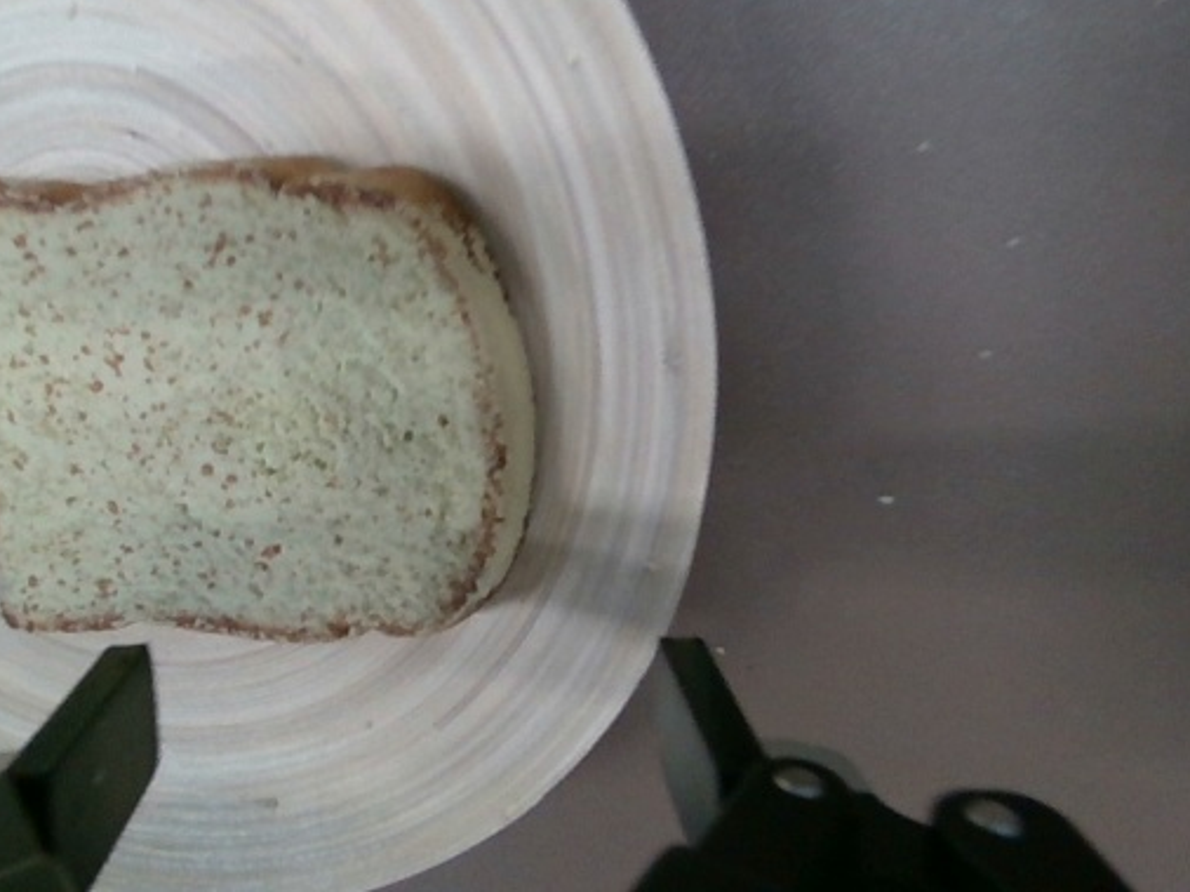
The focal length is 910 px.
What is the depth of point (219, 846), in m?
0.24
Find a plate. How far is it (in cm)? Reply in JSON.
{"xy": [182, 1], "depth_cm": 19.7}
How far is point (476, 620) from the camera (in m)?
0.21
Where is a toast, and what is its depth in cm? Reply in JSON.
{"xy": [224, 398], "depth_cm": 20.6}
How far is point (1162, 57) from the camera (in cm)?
17.4
